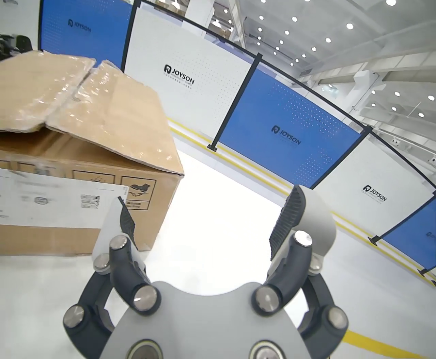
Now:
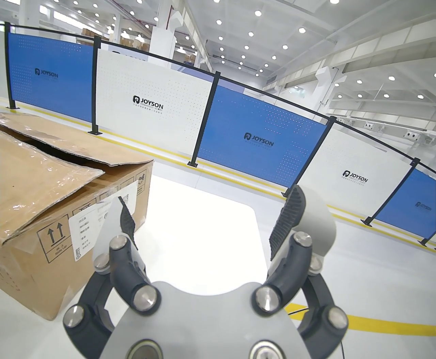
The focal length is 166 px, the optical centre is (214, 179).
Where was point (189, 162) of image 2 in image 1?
[209, 145]
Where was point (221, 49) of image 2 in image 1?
[259, 29]
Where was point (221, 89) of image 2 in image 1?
[258, 73]
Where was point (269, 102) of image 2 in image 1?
[304, 95]
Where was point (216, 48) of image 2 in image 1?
[254, 27]
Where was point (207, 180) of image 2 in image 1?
[225, 166]
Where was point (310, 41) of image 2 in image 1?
[355, 40]
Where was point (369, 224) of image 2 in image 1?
[375, 243]
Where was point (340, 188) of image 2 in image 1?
[356, 201]
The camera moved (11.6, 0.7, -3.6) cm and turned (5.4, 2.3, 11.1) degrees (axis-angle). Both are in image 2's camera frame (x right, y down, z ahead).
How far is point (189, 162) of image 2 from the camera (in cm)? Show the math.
Match in image 1: (209, 145)
Lens distortion: small
Corrected for the turn = (209, 145) rotated by (-5.4, -2.3, -11.1) degrees = (198, 163)
Parallax in x = 198 - 189 = 9 px, too small to triangulate
Estimated depth ≈ 234.2 cm
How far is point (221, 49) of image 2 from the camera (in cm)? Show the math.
Match in image 1: (259, 29)
Lens distortion: too large to triangulate
Estimated depth ≈ 805.9 cm
